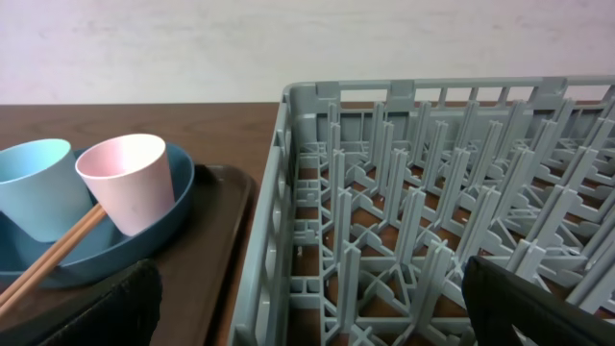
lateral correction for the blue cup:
left
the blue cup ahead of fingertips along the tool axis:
7 in
